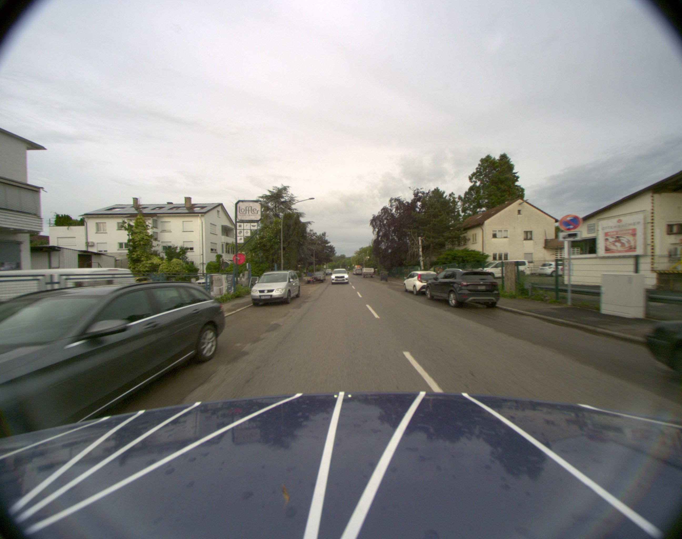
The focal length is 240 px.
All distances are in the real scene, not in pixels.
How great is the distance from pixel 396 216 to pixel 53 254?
42.7 m

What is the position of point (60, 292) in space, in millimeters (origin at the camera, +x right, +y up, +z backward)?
(-6430, -464, -5458)

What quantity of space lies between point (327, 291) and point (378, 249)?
22.5 metres

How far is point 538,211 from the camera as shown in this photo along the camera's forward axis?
29.1 m

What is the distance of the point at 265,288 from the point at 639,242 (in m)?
19.2

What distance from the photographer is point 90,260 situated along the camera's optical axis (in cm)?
2602

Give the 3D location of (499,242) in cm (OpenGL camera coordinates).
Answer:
(1919, 358, -2919)

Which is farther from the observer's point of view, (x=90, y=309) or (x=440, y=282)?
(x=440, y=282)

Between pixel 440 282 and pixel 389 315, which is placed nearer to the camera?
pixel 389 315

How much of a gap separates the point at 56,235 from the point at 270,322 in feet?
145

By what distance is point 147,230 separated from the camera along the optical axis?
95.1 ft

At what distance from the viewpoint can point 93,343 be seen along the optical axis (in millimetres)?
2299

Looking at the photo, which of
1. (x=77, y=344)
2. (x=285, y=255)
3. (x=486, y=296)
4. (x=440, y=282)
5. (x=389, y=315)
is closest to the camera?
(x=77, y=344)

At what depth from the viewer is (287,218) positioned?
2839 centimetres

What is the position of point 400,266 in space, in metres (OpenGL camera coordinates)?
(9.83, 0.93, -40.40)

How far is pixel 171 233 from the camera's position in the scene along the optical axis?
1297 inches

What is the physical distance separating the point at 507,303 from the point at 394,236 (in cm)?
3170

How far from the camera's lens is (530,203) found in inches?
1140

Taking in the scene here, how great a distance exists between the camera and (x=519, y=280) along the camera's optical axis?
11.2 metres

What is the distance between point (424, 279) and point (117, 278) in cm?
1397

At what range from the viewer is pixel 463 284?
9373 millimetres

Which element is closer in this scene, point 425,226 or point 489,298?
point 489,298

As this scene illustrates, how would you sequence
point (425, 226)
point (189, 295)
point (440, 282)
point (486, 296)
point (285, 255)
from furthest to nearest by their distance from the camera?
point (425, 226) > point (285, 255) > point (440, 282) > point (486, 296) > point (189, 295)
